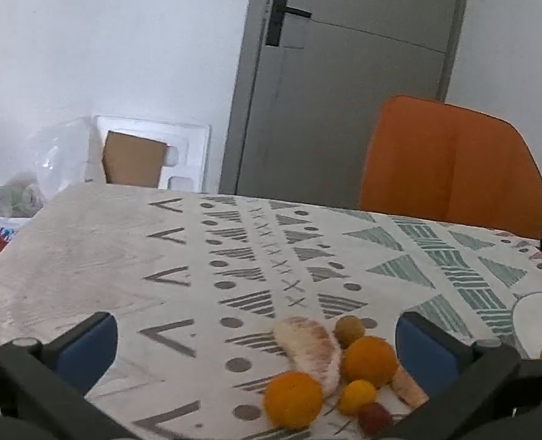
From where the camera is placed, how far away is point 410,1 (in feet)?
5.467

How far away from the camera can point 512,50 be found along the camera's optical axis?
139.2cm

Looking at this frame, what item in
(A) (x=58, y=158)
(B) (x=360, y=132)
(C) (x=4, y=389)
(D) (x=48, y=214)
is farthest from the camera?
(B) (x=360, y=132)

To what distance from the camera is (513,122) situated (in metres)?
1.398

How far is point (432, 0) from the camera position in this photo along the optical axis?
1672 mm

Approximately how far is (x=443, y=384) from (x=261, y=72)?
1722 mm

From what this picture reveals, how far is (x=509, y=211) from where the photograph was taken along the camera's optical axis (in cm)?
92.9

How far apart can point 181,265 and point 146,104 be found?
142.6 cm

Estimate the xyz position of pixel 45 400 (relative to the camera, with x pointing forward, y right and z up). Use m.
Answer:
(0.069, -0.039, -0.032)

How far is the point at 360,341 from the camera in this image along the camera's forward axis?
334mm

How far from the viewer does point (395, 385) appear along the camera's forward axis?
1.080 feet

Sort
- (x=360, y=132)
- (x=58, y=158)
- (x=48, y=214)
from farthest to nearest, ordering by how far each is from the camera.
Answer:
(x=360, y=132) → (x=58, y=158) → (x=48, y=214)

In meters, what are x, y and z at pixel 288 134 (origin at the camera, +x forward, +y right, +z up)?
(1.831, 0.073, 0.346)

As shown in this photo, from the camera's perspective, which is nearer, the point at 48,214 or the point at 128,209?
the point at 48,214

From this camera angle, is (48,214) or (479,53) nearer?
(48,214)

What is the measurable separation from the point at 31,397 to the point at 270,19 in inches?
69.05

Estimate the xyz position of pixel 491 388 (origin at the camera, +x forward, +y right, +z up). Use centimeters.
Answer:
(7.6, 4.2, -3.2)

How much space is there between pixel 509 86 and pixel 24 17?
1.846 meters

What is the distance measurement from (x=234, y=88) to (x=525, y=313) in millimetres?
1509

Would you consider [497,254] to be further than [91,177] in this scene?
No

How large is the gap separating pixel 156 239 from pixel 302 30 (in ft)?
4.675

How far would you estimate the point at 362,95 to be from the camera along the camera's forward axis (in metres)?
1.806

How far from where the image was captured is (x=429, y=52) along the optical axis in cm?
176.5
